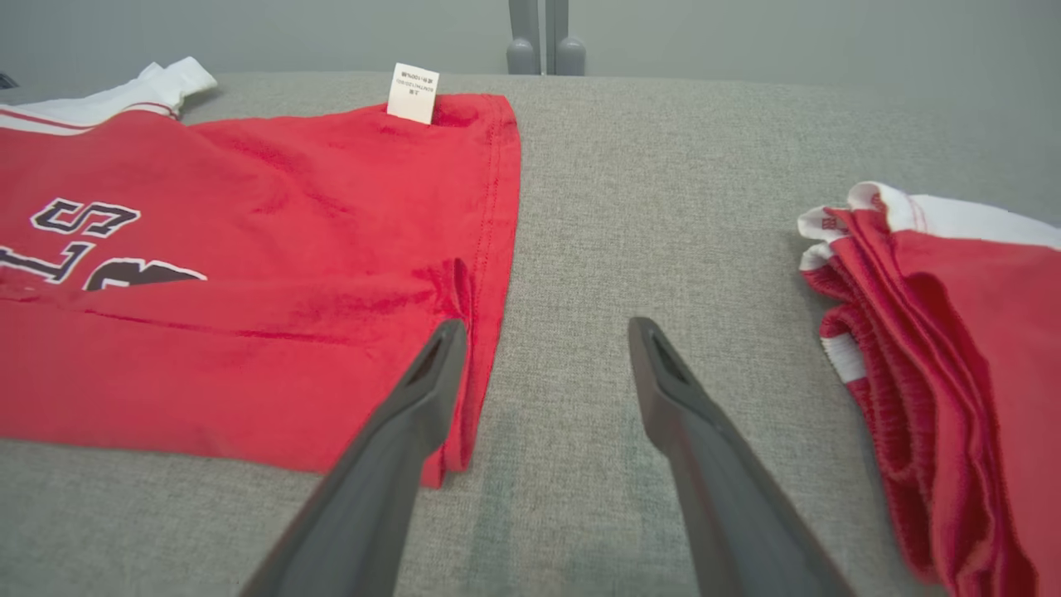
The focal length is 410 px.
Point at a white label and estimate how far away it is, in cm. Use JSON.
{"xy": [414, 84], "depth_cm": 24.5}
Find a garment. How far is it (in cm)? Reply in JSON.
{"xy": [244, 258], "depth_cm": 20.5}
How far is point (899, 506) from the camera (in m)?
0.136
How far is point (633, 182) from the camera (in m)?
0.229
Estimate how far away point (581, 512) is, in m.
0.146
